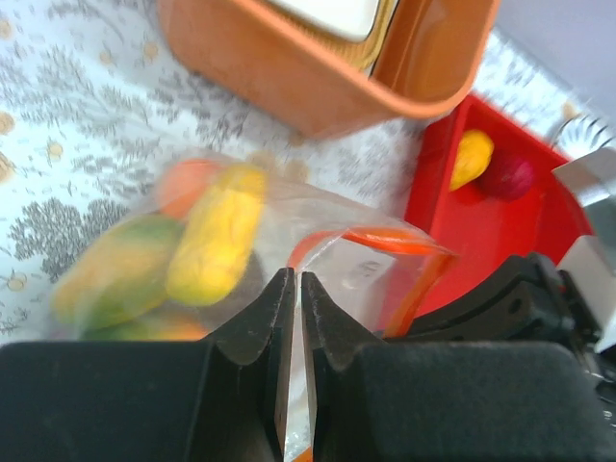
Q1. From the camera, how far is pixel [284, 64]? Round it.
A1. approximately 28 cm

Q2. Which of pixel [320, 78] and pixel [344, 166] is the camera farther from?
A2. pixel [344, 166]

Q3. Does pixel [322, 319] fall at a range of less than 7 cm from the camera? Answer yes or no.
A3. no

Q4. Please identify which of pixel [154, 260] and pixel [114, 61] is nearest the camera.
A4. pixel [154, 260]

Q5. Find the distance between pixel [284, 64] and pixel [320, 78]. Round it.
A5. approximately 3 cm

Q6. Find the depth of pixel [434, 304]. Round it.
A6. approximately 50 cm

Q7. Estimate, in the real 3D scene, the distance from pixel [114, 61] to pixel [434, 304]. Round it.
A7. approximately 46 cm

